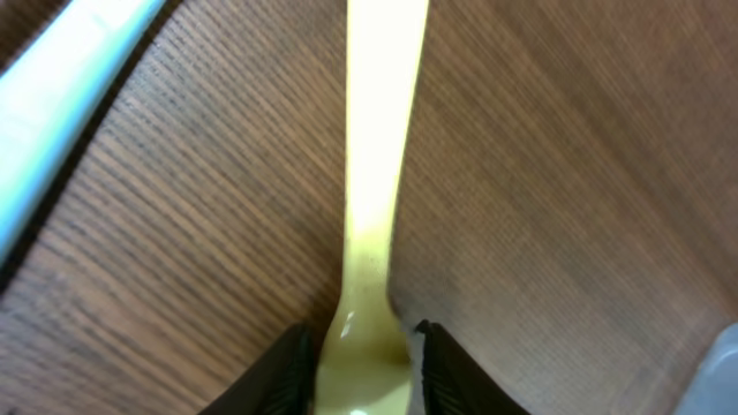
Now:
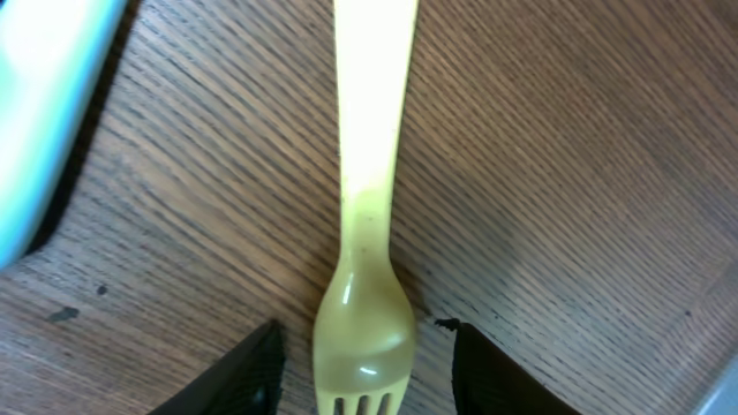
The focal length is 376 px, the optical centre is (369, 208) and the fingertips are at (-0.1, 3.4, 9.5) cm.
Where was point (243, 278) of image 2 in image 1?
[176, 397]
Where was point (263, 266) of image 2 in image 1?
[198, 384]
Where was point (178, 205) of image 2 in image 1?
[112, 322]
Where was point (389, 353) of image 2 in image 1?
out of view
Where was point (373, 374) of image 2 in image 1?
out of view
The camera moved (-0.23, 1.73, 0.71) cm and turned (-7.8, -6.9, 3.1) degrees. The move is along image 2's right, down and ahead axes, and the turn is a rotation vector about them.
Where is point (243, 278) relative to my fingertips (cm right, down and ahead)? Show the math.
Same point in image 1: (176, 397)
Lens distortion: small
Without the rotation = (176, 397) rotated by (7.8, 6.9, -3.1) degrees = (247, 337)
Disparity in y = 337 − 278 = 59 px
Pixels from centre = 337 − 208 = 129 px
Depth = (focal length × move down − pixels from centre × move ahead) ÷ disparity = (376 × 1.73 − 129 × 0.71) ÷ 59 = (650.48 − 91.59) ÷ 59 = 558.89 ÷ 59 = 9.5 cm
Right of the camera = (x − centre x) × depth ÷ focal length = (243 − 369) × 9.5 ÷ 376 = -3.2 cm
Down from the camera = (y − centre y) × depth ÷ focal length = (278 − 208) × 9.5 ÷ 376 = 1.8 cm
Offset = (right, down, depth) − fingertips = (-3.2, 1.8, 9.5) − (-0.1, 3.4, 9.5) = (-3.1, -1.6, 0.0) cm
If I closed now, would that point be between the fingertips? maybe
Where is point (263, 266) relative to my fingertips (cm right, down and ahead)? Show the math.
Same point in image 1: (198, 384)
Lens distortion: small
Without the rotation = (198, 384) rotated by (7.8, 6.9, -3.1) degrees = (265, 326)
Disparity in y = 326 − 266 = 60 px
Pixels from centre = 326 − 208 = 118 px
Depth = (focal length × move down − pixels from centre × move ahead) ÷ disparity = (376 × 1.73 − 118 × 0.71) ÷ 60 = (650.48 − 83.78) ÷ 60 = 566.7 ÷ 60 = 9.4 cm
Right of the camera = (x − centre x) × depth ÷ focal length = (263 − 369) × 9.4 ÷ 376 = -2.7 cm
Down from the camera = (y − centre y) × depth ÷ focal length = (266 − 208) × 9.4 ÷ 376 = 1.5 cm
Offset = (right, down, depth) − fingertips = (-2.7, 1.5, 9.4) − (-0.1, 3.4, 9.5) = (-2.6, -1.9, -0.1) cm
If I closed now, would that point be between the fingertips? maybe
